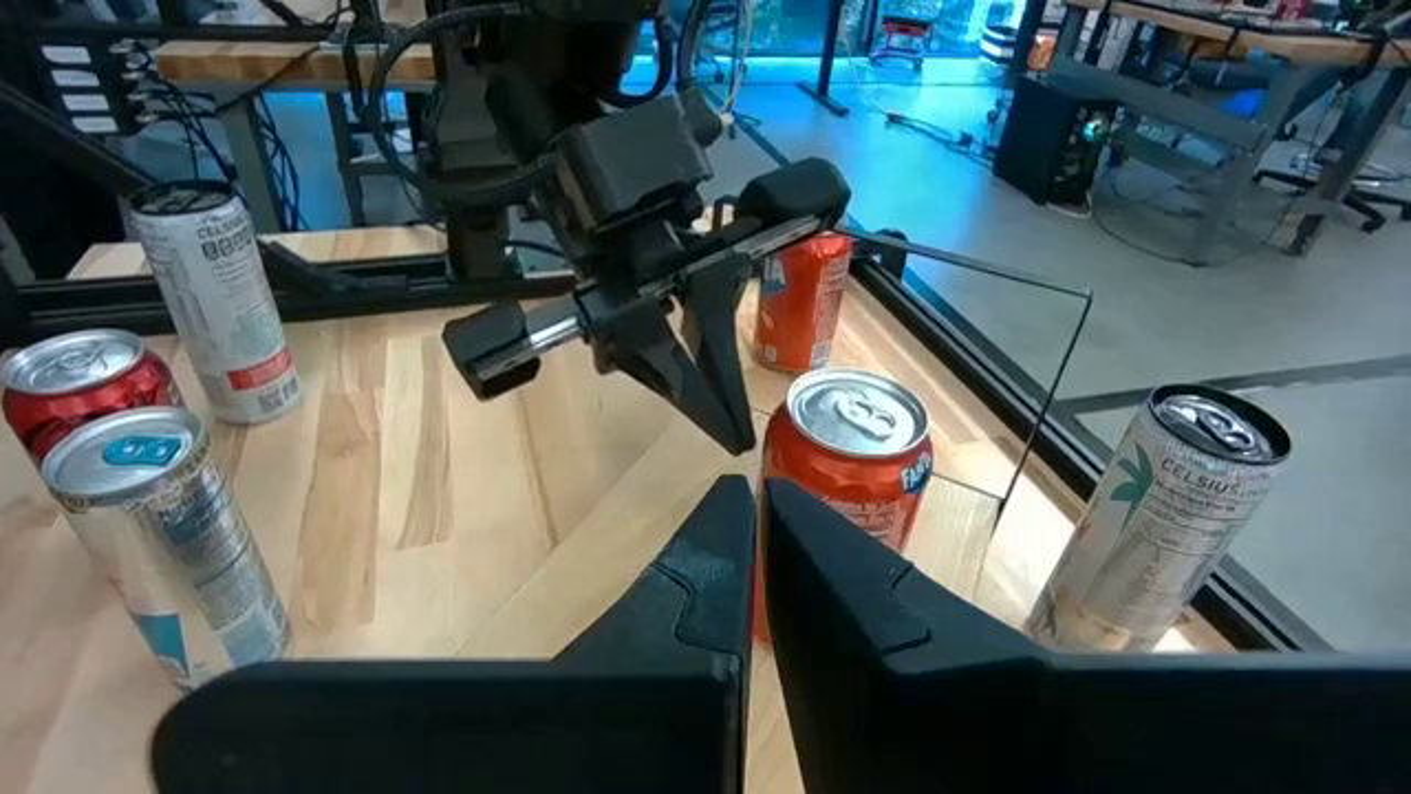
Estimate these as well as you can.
**Question:** Which of these is closer to the viewer: the orange can @ (805, 272) or the pale can @ (192, 223)?
**Answer:** the pale can

**Question:** How long is the pale can @ (192, 223) physically?
**Answer:** 6 inches

**Question:** Determine the distance from the pale can @ (192, 223) to the orange can @ (805, 272).
**Answer:** 15 inches

